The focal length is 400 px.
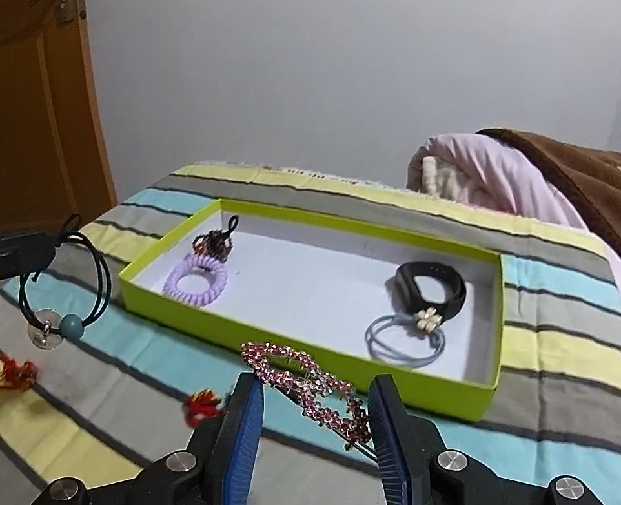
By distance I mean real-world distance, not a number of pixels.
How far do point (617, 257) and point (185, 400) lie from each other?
52.6 centimetres

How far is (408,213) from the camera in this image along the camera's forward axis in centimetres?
43.4

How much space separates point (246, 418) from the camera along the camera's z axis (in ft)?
0.307

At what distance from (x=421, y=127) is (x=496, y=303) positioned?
1233mm

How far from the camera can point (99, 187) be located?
40.63 inches

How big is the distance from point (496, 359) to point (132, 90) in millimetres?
1408

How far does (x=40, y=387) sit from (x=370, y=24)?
1.328 metres

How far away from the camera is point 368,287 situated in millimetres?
323

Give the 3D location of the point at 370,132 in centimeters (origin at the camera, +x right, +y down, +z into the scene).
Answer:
(21.3, -43.5, 137.5)

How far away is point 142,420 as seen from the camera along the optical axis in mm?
215

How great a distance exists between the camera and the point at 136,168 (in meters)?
1.383

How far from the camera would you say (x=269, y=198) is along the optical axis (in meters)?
0.470

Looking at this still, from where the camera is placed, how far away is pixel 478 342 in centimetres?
26.6

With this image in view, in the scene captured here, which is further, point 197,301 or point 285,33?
point 285,33

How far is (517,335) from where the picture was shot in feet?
0.886

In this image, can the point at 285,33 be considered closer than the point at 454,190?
No

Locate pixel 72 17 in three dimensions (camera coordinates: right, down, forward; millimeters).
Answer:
(-607, -622, 758)

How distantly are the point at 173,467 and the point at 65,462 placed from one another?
0.597 ft

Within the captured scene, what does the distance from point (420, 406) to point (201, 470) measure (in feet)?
0.583

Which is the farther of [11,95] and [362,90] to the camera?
[362,90]

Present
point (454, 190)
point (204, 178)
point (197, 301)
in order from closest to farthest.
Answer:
1. point (197, 301)
2. point (204, 178)
3. point (454, 190)

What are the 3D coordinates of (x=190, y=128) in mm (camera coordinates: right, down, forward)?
(-421, -446, 1319)

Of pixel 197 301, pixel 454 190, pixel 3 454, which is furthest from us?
pixel 454 190
